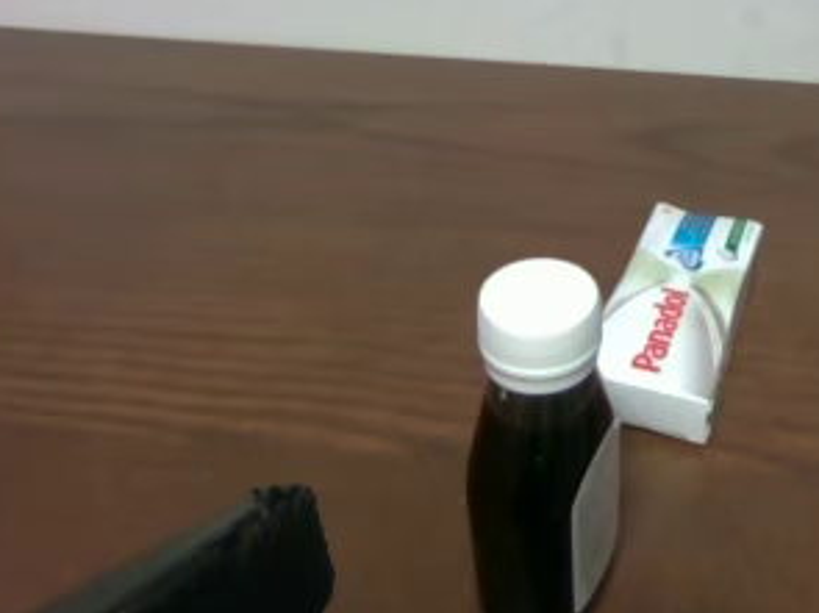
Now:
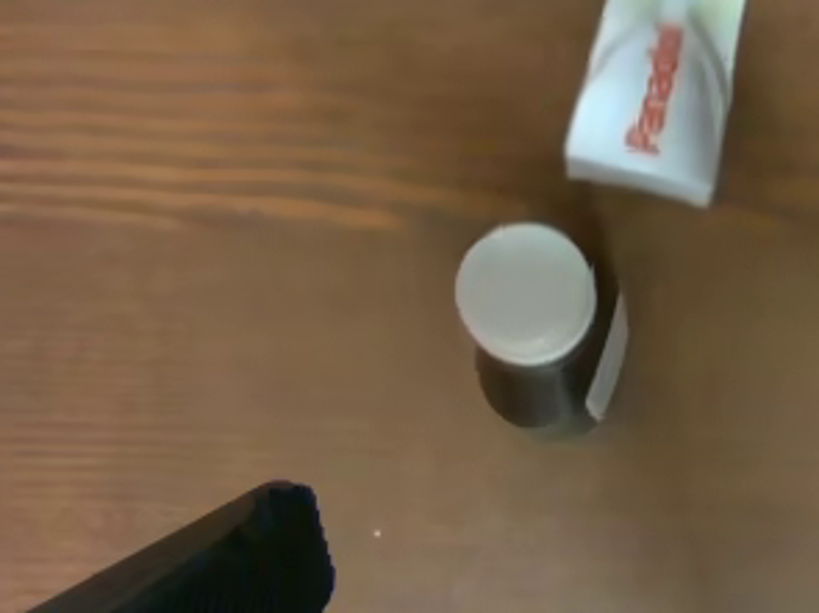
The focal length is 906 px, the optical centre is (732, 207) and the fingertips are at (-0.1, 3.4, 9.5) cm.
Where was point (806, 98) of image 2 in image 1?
[801, 376]
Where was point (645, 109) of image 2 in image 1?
[651, 341]
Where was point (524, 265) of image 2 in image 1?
[537, 279]
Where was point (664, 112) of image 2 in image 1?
[668, 344]
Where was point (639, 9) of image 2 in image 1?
[651, 277]
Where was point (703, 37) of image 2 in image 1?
[705, 297]
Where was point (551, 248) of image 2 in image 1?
[560, 269]
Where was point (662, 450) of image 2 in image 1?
out of view
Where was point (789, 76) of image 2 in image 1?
[786, 360]
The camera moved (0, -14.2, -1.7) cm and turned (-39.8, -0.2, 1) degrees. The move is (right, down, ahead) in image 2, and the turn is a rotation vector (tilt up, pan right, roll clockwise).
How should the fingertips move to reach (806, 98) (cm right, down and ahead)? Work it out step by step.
Same point in image 1: (801, 376)
Lens distortion: small
With the camera's turn undone = (801, 376) rotated by (39.8, 0.2, -1) degrees = (810, -302)
Shift in y = -302 - 98 = -400 px
Pixels from centre = -302 - 207 = -509 px
Depth = (focal length * move down - pixels from centre * move ahead) / shift = (906 * (-14.2) - (-509) * (-1.7)) / (-400) = (-12865.2 - 865.3) / (-400) = -13730.5 / (-400) = 34.3 cm
Right of the camera = (x - centre x) * depth / focal length = (806 - 732) * 34.3 / 906 = 2.8 cm
Down from the camera = (y - centre y) * depth / focal length = (98 - 207) * 34.3 / 906 = -4.1 cm
Offset = (right, down, depth) - fingertips = (2.8, -4.1, 34.3) - (-0.1, 3.4, 9.5) = (2.9, -7.5, 24.8) cm
Between the fingers? no
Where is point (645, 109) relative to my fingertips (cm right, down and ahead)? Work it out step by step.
Same point in image 1: (651, 341)
Lens distortion: small
With the camera's turn undone = (651, 341) rotated by (39.8, 0.2, -1) degrees = (638, -344)
Shift in y = -344 - 109 = -453 px
Pixels from centre = -344 - 207 = -551 px
Depth = (focal length * move down - pixels from centre * move ahead) / shift = (906 * (-14.2) - (-551) * (-1.7)) / (-453) = (-12865.2 - 936.7) / (-453) = -13801.9 / (-453) = 30.5 cm
Right of the camera = (x - centre x) * depth / focal length = (645 - 732) * 30.5 / 906 = -2.9 cm
Down from the camera = (y - centre y) * depth / focal length = (109 - 207) * 30.5 / 906 = -3.3 cm
Offset = (right, down, depth) - fingertips = (-2.9, -3.3, 30.5) - (-0.1, 3.4, 9.5) = (-2.8, -6.7, 21.0) cm
Between the fingers? no
